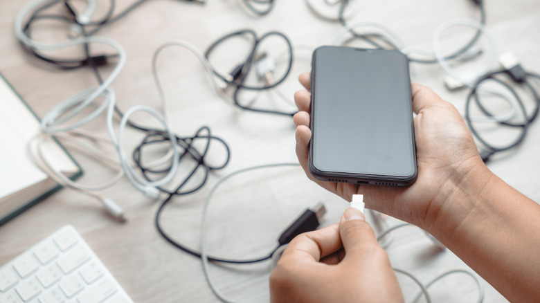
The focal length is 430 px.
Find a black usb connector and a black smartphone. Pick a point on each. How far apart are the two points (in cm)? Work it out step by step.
Black usb connector: at (303, 223), depth ≈ 41.4 cm
Black smartphone: at (362, 117), depth ≈ 39.8 cm
Offset in the image plane ≈ 11.5 cm
Depth offset = 41.4 − 39.8 = 1.6 cm
Total distance = √(offset in the image plane² + depth offset²) = √(11.5² + 1.6²) = 11.6 cm
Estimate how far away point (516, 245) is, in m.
0.36
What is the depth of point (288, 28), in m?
0.50
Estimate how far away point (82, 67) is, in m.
0.48
